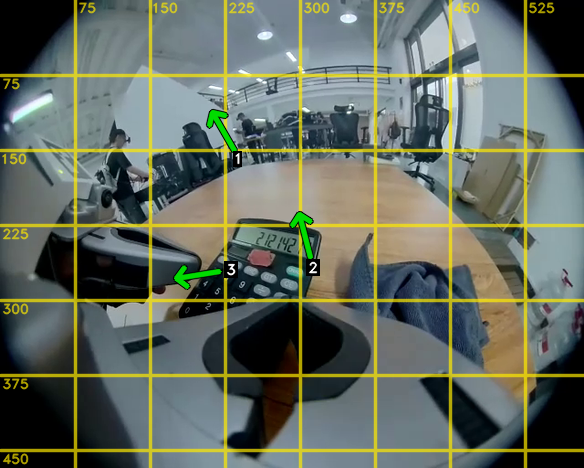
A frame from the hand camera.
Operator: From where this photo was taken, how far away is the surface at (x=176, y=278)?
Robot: The picture puts the surface at (x=176, y=278) at a depth of 0.098 meters.
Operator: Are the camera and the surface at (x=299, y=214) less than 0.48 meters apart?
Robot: Yes
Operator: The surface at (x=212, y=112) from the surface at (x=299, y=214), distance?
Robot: The distance from the surface at (x=212, y=112) to the surface at (x=299, y=214) is 5.738 meters.
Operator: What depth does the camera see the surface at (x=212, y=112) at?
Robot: Looking through the camera, the surface at (x=212, y=112) is about 3.472 meters away.
